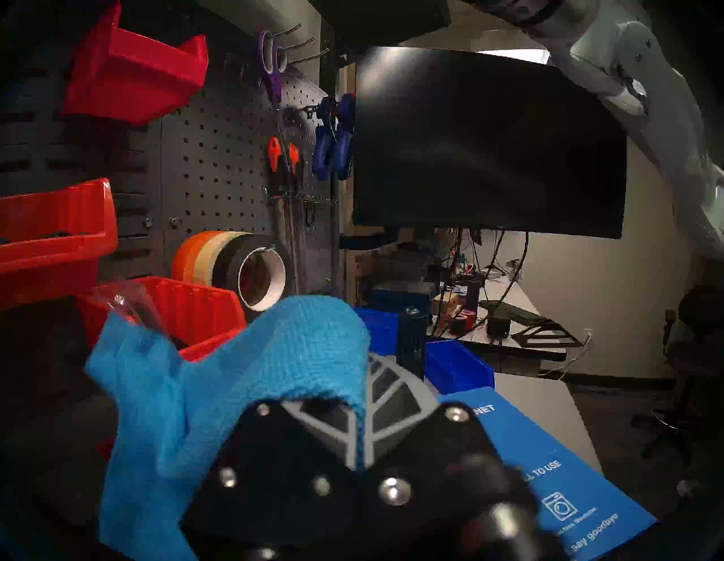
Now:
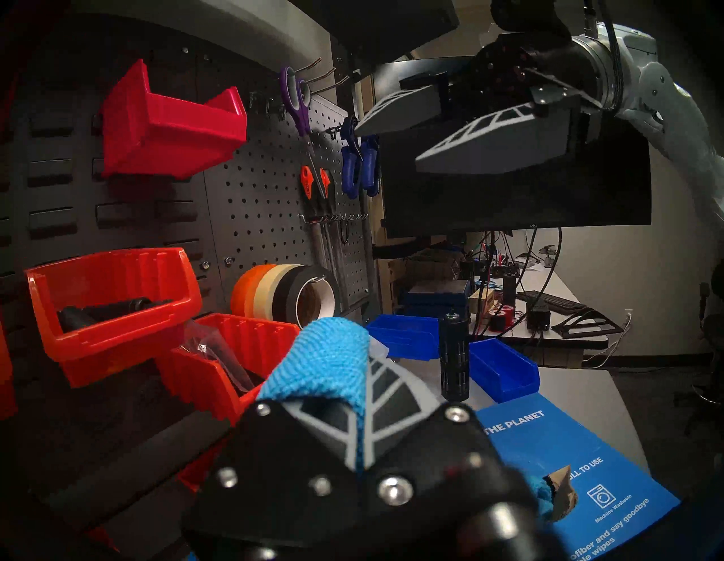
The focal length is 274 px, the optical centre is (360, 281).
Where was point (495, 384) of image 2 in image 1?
[450, 384]
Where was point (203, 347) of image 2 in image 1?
[120, 299]
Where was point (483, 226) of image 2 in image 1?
[453, 222]
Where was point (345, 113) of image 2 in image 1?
[324, 94]
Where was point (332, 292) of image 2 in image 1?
[284, 269]
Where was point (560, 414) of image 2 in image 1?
[512, 409]
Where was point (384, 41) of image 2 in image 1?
[374, 30]
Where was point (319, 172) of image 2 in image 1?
[288, 146]
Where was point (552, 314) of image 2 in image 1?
[512, 323]
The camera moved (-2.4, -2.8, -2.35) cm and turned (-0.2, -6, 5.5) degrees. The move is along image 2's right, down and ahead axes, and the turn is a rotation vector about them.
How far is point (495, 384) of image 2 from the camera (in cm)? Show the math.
In image 1: (450, 384)
Lens distortion: small
With the camera's turn undone = (450, 384) rotated by (0.2, 6, -5.5) degrees = (493, 376)
Disparity in y = 376 - 384 = -8 px, too small to triangulate
Depth by eye: about 59.7 cm
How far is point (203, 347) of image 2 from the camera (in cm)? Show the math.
In image 1: (120, 299)
Lens distortion: too large to triangulate
Depth by eye: about 22.7 cm
